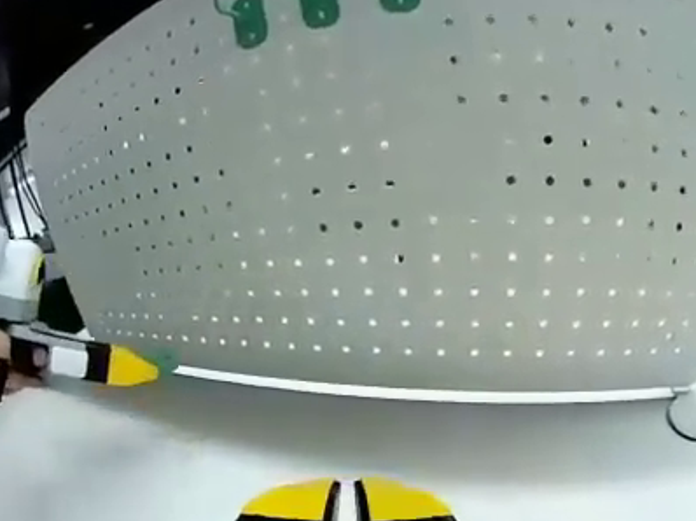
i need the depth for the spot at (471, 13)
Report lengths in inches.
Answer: 7.0in.
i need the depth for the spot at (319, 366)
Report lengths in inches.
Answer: 12.3in.
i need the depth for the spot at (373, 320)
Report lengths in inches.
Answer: 11.0in.
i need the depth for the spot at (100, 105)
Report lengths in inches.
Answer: 11.0in.
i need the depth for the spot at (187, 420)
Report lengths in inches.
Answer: 12.0in.
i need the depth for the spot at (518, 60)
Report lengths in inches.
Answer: 7.2in.
